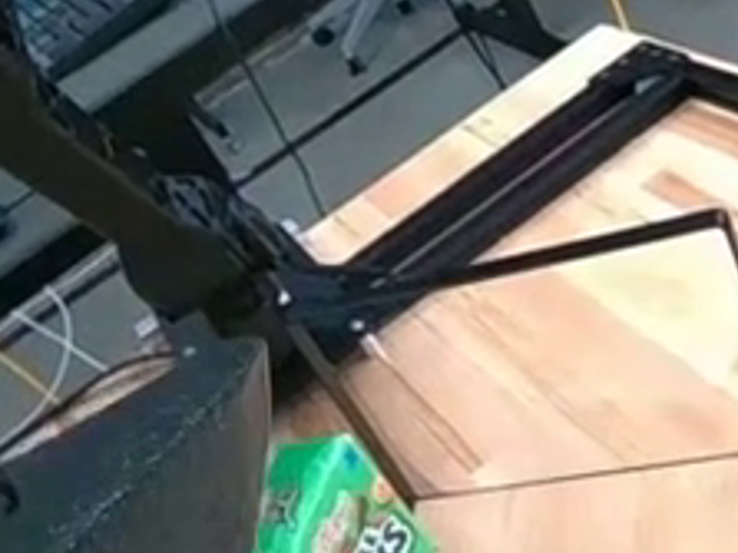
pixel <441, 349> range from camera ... 73.3 centimeters
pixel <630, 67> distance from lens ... 86.0 centimeters
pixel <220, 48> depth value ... 110.6 centimeters
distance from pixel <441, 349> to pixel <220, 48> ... 51.0 centimeters
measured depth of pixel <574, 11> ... 328.6 centimeters
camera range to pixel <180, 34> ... 111.9 centimeters
